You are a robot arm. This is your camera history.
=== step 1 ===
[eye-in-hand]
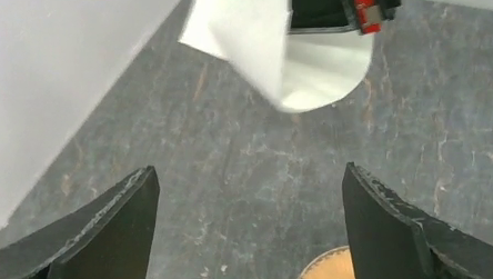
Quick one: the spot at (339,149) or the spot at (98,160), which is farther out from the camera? The spot at (98,160) lies farther out.
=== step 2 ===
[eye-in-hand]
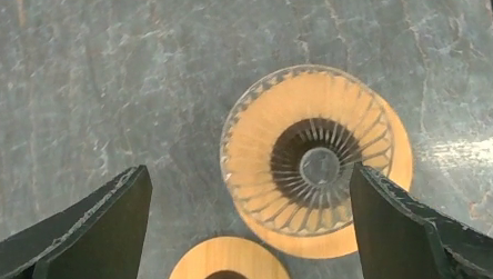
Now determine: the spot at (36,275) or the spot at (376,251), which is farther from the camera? the spot at (376,251)
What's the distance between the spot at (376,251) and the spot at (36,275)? Approximately 8.0 cm.
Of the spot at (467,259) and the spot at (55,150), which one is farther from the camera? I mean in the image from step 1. The spot at (55,150) is the farther one.
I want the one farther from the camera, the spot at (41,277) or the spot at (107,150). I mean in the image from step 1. I think the spot at (107,150).
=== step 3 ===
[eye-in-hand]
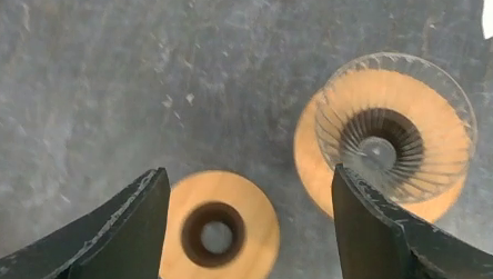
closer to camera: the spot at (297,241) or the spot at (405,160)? The spot at (405,160) is nearer the lens.
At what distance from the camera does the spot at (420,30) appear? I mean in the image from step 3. The spot at (420,30) sits about 52.2 cm away.
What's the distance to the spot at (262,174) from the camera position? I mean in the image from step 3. About 48.7 cm.
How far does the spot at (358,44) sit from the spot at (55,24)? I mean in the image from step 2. approx 36.6 cm
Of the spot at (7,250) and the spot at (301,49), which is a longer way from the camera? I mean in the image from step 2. The spot at (301,49).
